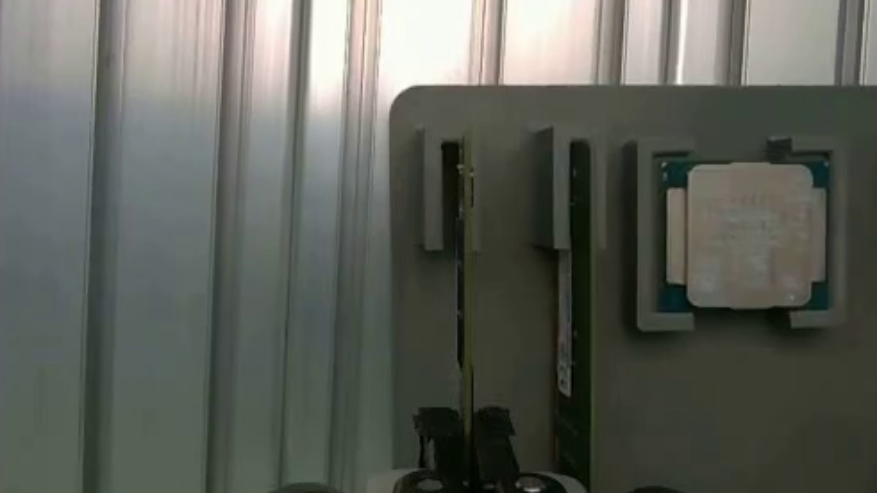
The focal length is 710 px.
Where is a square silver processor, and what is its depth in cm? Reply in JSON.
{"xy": [752, 224], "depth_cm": 20.5}
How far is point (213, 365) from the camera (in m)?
0.222
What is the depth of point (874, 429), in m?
0.217
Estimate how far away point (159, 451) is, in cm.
22.1
